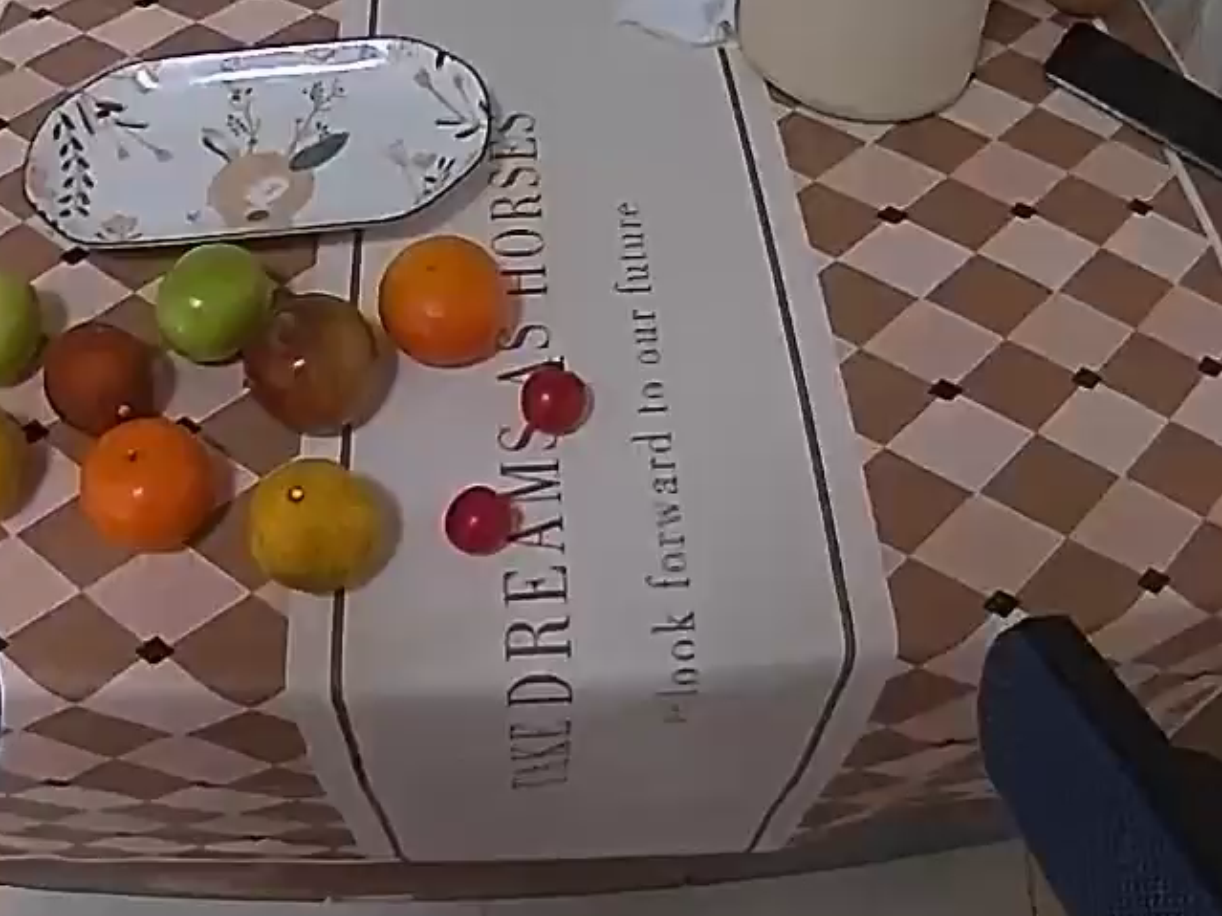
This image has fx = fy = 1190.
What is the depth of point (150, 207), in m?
0.66
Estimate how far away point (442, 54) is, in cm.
70.1
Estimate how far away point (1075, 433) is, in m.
0.55
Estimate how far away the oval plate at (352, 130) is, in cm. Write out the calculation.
Actual size: about 27.8 cm
Edge pixels: (27, 162), (490, 124)
Size in the image = sqrt((490 - 27)^2 + (162 - 124)^2) = 465 px
Distance from the camera = focal length * actual size / size in the image = 1190 * 27.8 / 465 = 71.1 cm
